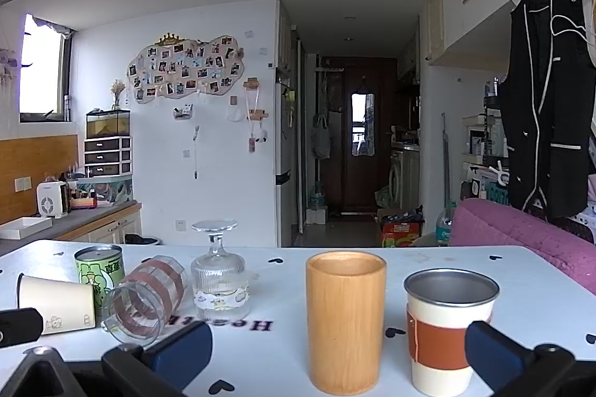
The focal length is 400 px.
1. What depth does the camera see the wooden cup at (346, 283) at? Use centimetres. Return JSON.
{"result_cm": 29.6}
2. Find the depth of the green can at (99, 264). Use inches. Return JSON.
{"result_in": 17.0}
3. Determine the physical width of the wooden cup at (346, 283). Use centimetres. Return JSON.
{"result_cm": 6.1}
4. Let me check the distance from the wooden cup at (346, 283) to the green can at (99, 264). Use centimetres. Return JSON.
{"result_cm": 33.9}
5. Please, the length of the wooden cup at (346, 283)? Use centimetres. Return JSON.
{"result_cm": 12.7}
